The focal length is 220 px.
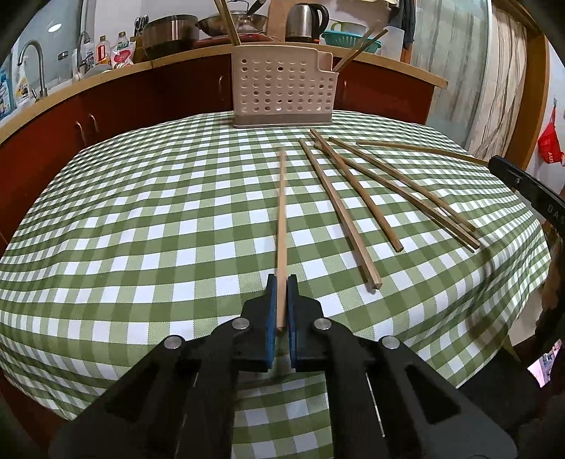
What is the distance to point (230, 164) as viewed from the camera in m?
0.239

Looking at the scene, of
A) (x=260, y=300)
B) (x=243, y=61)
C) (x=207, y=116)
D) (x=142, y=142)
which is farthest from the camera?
(x=207, y=116)

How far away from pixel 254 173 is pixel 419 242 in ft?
0.580

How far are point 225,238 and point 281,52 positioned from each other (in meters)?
0.296

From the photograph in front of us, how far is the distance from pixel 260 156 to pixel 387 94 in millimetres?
630

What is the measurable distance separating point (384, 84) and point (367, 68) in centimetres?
8.3

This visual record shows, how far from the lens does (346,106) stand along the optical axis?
64.7 cm

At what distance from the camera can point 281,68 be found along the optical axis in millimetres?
277

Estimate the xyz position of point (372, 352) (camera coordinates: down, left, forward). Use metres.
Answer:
(0.043, -0.031, 0.062)

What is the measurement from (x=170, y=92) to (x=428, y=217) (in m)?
0.940

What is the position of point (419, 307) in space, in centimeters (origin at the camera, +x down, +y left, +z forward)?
(5.3, -9.1, 11.8)

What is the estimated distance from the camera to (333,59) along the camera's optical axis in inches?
21.17

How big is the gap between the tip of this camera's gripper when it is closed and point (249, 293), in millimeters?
21

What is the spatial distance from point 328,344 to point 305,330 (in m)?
0.011

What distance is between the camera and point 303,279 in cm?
13.5

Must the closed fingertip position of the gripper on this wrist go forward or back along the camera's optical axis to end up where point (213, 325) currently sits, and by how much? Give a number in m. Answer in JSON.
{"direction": "back", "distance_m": 0.022}

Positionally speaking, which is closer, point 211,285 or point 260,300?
point 260,300

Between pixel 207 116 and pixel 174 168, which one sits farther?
pixel 207 116

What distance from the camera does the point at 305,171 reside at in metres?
0.233

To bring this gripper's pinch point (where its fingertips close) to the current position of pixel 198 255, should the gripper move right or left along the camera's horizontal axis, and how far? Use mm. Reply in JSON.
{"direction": "left", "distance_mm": 59}

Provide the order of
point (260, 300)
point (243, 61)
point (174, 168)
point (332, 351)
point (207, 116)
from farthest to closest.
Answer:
point (207, 116) → point (243, 61) → point (174, 168) → point (260, 300) → point (332, 351)

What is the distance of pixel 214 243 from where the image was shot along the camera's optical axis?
15.3cm

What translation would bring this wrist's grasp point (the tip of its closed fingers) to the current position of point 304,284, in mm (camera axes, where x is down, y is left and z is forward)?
(0, -14, 2)

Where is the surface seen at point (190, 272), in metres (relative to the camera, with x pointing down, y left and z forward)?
(0.029, 0.061, 0.134)

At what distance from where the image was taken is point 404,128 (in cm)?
43.9

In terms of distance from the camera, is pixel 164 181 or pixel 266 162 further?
pixel 266 162

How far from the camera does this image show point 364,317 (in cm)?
11.5
